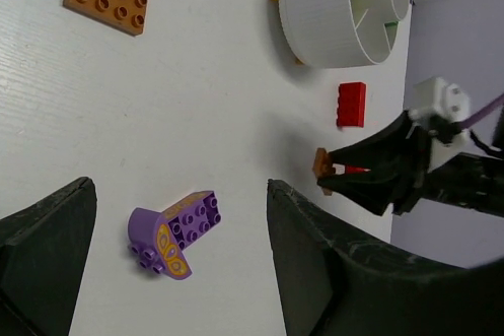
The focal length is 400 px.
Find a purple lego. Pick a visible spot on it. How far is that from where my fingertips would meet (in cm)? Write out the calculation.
Where the fingertips would meet: pixel (179, 188), depth ≈ 14.9 cm
Purple lego: pixel (159, 236), depth ≈ 29.9 cm
Forward = object depth - fingertip depth = 29.9 - 14.9 = 15.0 cm
Right of the fingertips ≈ -2.1 cm
Down from the fingertips ≈ 5.3 cm
Distance = √(forward² + right² + down²) = √(15.0² + (-2.1)² + 5.3²) = 16.0 cm
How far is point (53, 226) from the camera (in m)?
0.105
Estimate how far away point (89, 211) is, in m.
0.141
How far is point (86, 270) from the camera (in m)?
0.290
